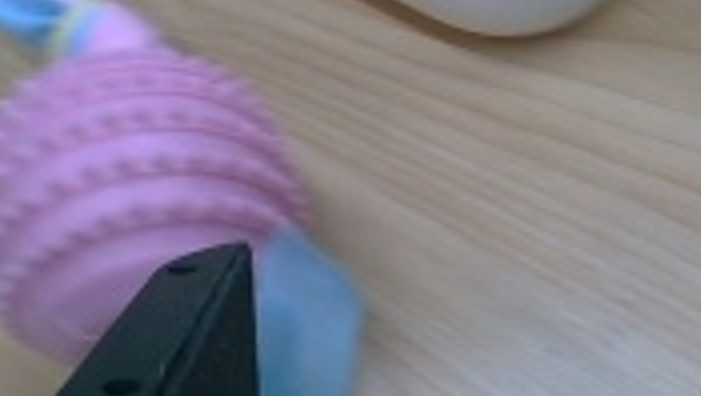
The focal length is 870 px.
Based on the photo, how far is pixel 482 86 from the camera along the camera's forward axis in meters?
0.212

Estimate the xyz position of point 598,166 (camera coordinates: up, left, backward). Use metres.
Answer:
(0.007, -0.057, -0.197)

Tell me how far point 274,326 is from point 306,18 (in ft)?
0.372

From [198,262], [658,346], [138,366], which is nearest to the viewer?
[138,366]

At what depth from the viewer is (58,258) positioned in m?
0.130

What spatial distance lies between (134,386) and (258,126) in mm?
81

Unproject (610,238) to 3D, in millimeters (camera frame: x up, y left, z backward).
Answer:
(-9, -57, -186)

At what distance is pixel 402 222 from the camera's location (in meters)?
0.190

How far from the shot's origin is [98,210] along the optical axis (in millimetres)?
129

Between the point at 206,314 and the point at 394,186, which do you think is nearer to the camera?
the point at 206,314

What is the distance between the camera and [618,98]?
8.22 inches

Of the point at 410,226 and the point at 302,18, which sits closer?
the point at 410,226

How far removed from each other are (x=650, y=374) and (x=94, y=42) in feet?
0.405

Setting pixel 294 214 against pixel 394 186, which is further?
pixel 394 186

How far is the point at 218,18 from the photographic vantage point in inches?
8.90

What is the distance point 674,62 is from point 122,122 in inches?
5.60

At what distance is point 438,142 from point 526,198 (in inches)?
0.97

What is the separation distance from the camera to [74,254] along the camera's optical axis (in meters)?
0.129

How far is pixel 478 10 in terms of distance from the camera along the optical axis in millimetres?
204

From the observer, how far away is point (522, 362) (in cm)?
17.0

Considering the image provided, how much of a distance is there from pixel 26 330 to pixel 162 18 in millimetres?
110

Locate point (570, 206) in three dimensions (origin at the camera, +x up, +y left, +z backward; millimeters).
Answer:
(-2, -49, -191)

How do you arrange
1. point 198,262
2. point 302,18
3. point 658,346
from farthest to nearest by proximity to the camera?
point 302,18 > point 658,346 > point 198,262
